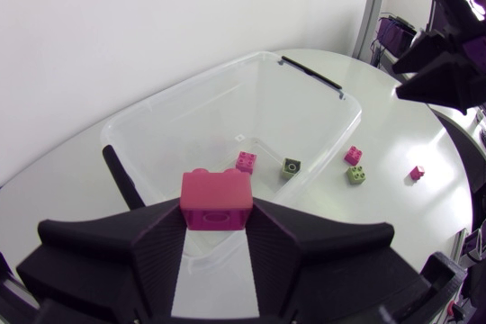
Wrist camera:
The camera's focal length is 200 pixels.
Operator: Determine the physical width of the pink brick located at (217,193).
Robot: 0.03 metres wide.
